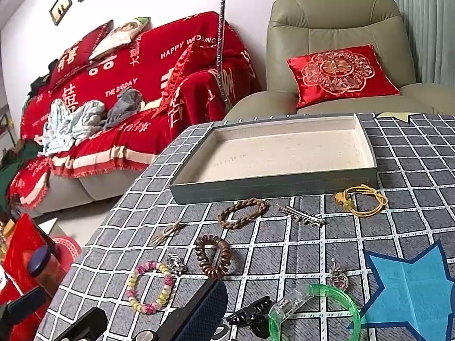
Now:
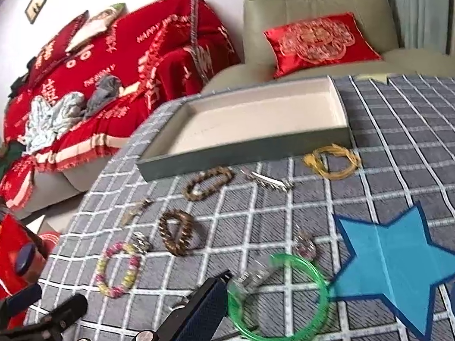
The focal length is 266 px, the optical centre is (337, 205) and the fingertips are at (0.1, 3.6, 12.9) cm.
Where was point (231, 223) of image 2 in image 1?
[267, 253]
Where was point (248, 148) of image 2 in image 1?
[280, 182]
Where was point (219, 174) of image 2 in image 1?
[253, 205]
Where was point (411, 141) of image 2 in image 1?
[432, 182]
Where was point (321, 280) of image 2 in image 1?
[355, 309]
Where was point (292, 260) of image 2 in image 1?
[327, 290]
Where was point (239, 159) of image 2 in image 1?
[272, 191]
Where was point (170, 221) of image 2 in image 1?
[207, 247]
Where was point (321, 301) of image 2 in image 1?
[354, 327]
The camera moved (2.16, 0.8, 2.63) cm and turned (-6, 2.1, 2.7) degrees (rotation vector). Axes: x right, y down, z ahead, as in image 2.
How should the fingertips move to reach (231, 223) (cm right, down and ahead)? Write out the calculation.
Match in image 1: (267, 253)
Lens distortion: too large to triangulate
Depth by eye ≈ 24.3 cm
Right of the camera ≈ -10.3 cm
Down from the camera ≈ 1.8 cm
From the fingertips = (right, down, depth) - fingertips = (-10.3, 1.8, 24.3) - (0.1, 3.6, 12.9) = (-10.4, -1.8, 11.4) cm
Would closing now pinch that exact spot? no
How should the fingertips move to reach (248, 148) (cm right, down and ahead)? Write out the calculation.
Match in image 1: (280, 182)
Lens distortion: too large to triangulate
Depth by eye ≈ 29.5 cm
Right of the camera ≈ -10.5 cm
Down from the camera ≈ -6.7 cm
From the fingertips = (right, down, depth) - fingertips = (-10.5, -6.7, 29.5) - (0.1, 3.6, 12.9) = (-10.6, -10.3, 16.6) cm
Would closing now pinch that exact spot? no
